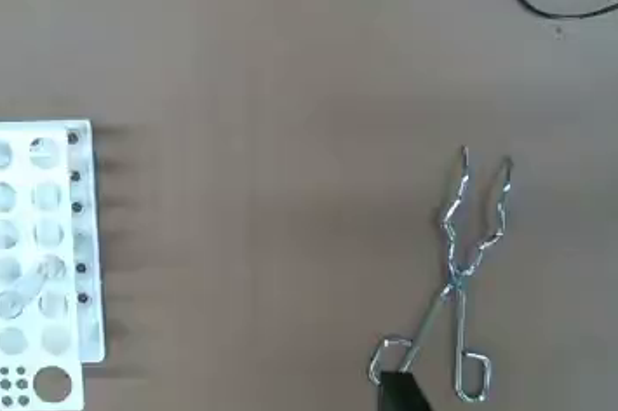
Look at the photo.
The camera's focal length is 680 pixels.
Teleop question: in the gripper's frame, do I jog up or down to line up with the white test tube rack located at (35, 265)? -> Down.
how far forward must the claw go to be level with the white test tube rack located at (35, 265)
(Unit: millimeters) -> 345 mm.
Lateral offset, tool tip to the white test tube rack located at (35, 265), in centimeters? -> Left 13.7 cm.
